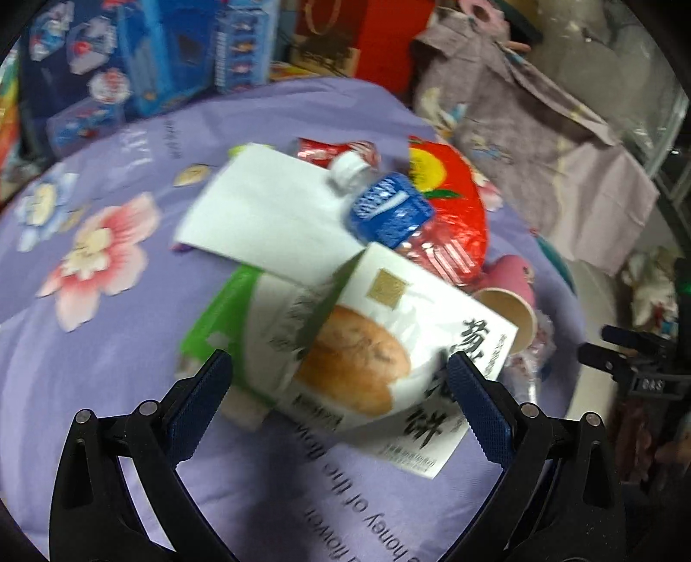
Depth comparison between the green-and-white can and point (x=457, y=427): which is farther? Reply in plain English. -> I don't see any green-and-white can in this image.
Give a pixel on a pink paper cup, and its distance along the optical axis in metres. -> (x=515, y=303), 0.180 meters
